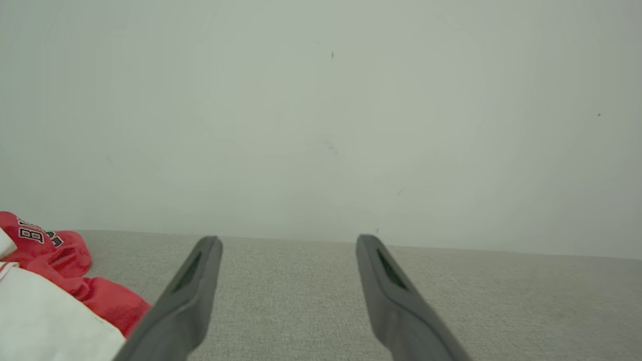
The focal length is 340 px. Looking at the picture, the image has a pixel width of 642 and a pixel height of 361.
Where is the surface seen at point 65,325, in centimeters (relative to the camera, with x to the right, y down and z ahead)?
(-15.5, 8.9, 18.5)

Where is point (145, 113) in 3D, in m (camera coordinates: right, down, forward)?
(-0.314, -0.120, 0.583)

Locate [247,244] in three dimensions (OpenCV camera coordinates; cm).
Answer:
(-9.2, 8.0, 41.5)

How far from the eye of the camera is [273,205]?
0.685m

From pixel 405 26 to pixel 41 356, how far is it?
652mm

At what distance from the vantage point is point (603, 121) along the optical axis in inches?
29.16

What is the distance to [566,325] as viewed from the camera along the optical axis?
34.0 cm

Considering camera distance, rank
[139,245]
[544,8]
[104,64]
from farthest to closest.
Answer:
1. [544,8]
2. [104,64]
3. [139,245]

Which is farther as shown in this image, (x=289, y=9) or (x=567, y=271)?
(x=289, y=9)

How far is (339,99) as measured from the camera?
636 millimetres

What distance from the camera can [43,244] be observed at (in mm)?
315

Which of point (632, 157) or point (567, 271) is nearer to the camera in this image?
point (567, 271)

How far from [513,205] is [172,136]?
28.45 inches

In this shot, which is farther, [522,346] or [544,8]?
[544,8]

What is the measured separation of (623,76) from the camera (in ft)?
2.340

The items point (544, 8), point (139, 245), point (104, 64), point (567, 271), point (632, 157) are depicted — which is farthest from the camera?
point (632, 157)

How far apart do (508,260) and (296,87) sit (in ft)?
1.393

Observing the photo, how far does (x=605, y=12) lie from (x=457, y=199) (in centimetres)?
42.7

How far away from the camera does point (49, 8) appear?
50.0 centimetres

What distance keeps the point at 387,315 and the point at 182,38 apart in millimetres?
601

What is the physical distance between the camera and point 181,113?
594mm

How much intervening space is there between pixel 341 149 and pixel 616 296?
440 mm

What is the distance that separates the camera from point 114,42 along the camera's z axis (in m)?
0.537
